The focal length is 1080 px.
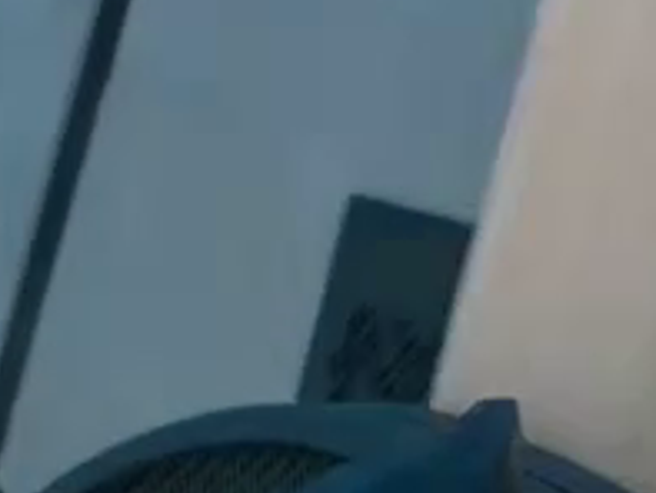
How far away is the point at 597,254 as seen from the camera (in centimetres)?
13.9

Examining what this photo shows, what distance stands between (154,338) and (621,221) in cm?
154.3

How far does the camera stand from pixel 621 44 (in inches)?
5.57

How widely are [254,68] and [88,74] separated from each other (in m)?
0.340

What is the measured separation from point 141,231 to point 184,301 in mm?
140

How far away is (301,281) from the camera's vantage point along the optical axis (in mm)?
1489

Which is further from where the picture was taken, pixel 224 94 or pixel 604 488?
pixel 224 94

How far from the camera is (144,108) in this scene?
1718mm

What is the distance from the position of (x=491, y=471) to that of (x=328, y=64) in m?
1.441

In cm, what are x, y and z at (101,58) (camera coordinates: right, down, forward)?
(-33.3, -28.9, 179.6)

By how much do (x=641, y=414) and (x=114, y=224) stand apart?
5.367ft

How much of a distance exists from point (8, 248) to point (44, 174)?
0.135 meters

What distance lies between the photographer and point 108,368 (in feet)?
5.591

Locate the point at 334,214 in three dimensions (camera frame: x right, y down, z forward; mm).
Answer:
(14, -41, 1467)

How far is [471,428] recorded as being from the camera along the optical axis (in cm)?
9.8

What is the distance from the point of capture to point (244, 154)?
157.8cm

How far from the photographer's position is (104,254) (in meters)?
1.737

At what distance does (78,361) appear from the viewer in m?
1.748

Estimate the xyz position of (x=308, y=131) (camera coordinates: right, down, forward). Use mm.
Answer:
(-20, -155, 1512)
